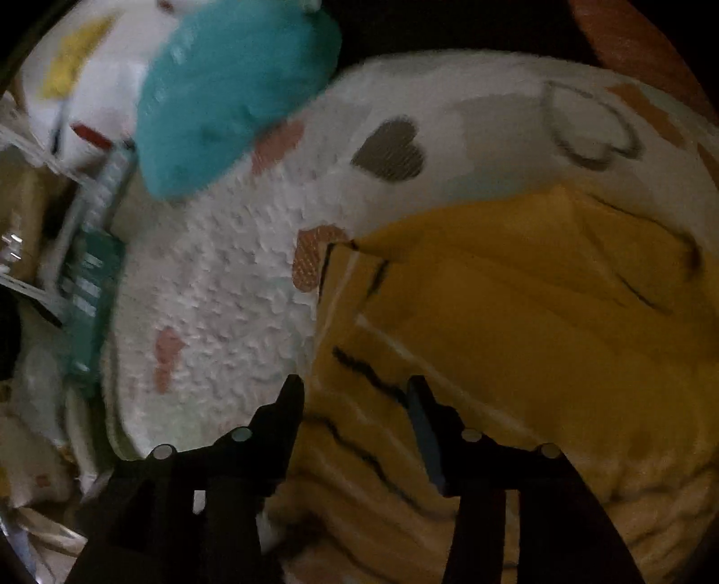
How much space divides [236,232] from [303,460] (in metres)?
0.266

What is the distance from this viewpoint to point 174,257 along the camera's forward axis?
0.362 meters

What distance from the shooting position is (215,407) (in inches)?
10.02

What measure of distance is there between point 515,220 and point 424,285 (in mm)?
76

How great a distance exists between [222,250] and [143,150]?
278 millimetres

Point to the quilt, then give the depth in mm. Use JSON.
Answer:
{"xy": [234, 279], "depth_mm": 291}

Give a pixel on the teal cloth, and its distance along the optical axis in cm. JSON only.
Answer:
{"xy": [234, 90], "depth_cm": 24.8}

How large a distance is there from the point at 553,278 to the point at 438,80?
0.261 metres

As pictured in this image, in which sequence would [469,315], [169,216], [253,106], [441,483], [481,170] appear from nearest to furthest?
[441,483], [469,315], [481,170], [253,106], [169,216]

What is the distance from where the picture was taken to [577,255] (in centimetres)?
13.6

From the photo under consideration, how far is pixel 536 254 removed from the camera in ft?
0.474

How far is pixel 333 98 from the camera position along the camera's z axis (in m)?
0.291

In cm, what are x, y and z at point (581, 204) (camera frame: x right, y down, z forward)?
(15.5, -7.1, 13.2)

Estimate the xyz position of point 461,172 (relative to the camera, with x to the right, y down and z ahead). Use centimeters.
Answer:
(8.9, -11.3, 19.8)

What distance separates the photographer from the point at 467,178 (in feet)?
0.639

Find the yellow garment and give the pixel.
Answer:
[516,314]

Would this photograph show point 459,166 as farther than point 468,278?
Yes

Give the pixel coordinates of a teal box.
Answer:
(90,287)

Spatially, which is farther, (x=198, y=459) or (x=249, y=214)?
(x=249, y=214)

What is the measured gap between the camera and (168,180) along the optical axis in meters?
0.339

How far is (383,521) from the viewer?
0.414 feet
